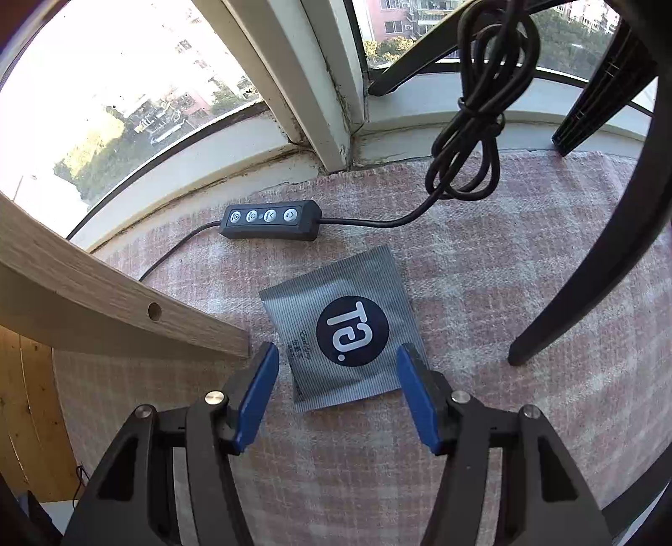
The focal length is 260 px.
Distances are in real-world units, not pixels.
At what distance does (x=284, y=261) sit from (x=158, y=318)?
0.083 meters

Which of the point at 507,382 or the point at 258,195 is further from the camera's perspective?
the point at 258,195

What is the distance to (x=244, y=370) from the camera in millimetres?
92

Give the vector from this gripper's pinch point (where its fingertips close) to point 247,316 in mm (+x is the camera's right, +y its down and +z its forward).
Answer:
(-55, -14, 20)

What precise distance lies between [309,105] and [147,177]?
0.649ft

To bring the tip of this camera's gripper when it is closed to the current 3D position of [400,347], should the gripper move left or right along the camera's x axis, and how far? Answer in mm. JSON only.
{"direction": "right", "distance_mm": 28}

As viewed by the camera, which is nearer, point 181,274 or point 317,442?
point 317,442

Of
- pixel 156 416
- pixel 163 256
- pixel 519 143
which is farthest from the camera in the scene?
pixel 163 256

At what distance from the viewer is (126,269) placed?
0.198 m

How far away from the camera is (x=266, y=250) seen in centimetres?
15.3

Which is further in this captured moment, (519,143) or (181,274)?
(181,274)

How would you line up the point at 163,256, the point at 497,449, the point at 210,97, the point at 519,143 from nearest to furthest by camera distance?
the point at 497,449
the point at 519,143
the point at 210,97
the point at 163,256

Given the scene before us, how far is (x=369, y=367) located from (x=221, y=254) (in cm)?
11.9

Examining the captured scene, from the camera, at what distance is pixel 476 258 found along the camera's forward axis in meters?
0.123

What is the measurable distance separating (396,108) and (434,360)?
0.480 ft

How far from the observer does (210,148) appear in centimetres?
16.3

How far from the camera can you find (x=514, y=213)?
0.120 metres

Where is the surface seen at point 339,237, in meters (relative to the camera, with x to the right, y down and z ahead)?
(0.002, -0.023, 0.143)

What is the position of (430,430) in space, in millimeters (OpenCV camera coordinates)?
(29, 47, 66)

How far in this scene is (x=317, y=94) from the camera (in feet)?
0.290

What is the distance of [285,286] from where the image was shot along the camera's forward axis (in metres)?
0.142

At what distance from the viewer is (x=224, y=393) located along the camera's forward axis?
0.076 meters

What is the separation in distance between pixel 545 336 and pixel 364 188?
122mm

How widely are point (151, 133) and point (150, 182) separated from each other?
0.049m

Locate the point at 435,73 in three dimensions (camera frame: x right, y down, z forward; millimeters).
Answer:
(68, -142, 127)

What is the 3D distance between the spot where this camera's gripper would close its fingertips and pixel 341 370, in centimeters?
1.1

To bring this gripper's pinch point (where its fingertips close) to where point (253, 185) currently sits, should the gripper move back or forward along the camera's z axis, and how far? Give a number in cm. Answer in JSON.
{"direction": "forward", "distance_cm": 3.2}
